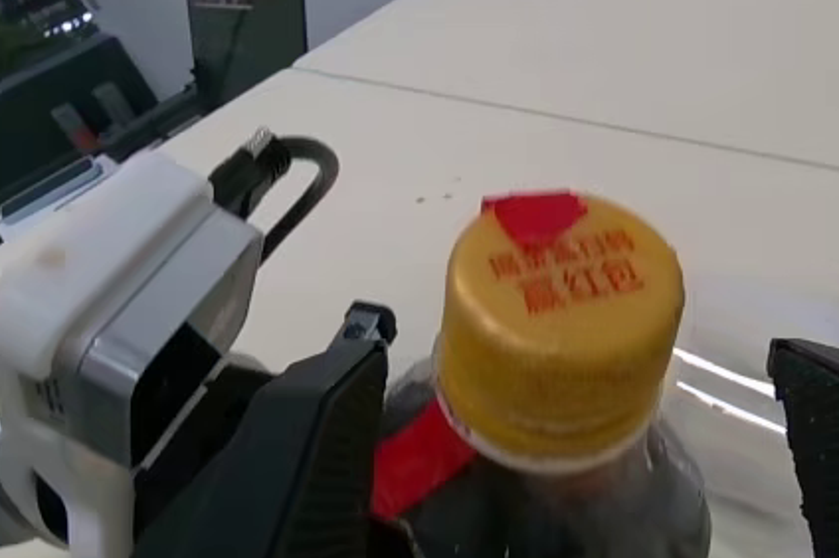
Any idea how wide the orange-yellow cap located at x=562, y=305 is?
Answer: 3 cm
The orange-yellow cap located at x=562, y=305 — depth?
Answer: 9 cm
